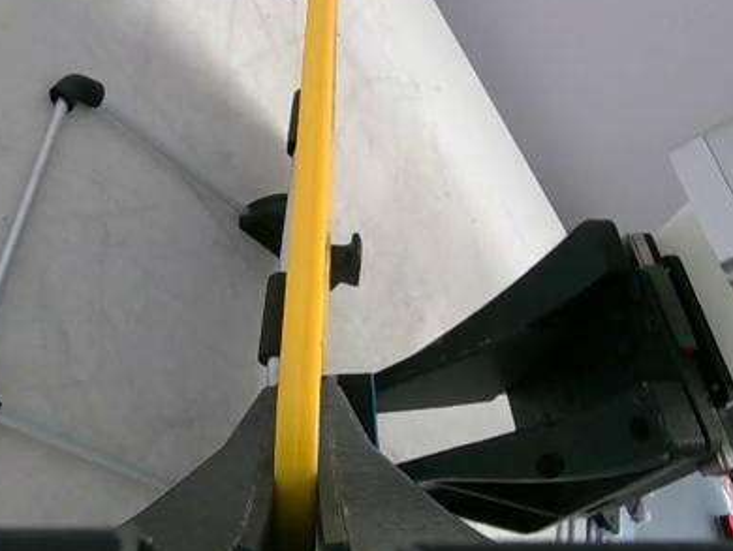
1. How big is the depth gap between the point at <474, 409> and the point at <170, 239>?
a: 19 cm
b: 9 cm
a: 19 cm
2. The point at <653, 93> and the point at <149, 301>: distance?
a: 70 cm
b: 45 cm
a: 70 cm
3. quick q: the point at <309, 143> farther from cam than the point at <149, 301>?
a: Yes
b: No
b: No
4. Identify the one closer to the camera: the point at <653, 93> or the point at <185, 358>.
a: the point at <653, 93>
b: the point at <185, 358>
b: the point at <185, 358>
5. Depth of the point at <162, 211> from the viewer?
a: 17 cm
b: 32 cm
b: 32 cm
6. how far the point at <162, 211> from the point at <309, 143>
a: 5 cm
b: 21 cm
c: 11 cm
b: 21 cm
